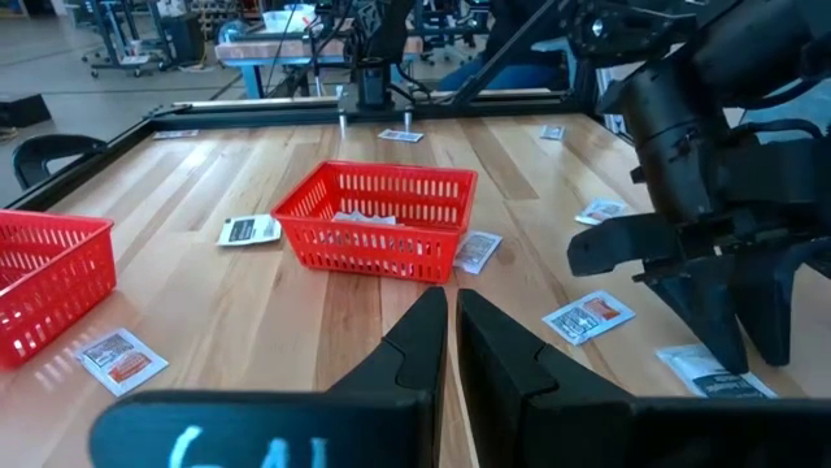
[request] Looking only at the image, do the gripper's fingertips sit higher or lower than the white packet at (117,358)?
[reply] higher
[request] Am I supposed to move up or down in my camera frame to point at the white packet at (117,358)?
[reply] down
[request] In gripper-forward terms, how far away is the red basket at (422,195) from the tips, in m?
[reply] 0.299
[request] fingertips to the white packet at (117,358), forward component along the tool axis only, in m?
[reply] 0.138
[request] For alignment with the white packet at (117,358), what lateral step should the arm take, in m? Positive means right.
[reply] -0.213
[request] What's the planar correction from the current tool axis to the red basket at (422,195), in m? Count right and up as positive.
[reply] (-0.008, -0.045)
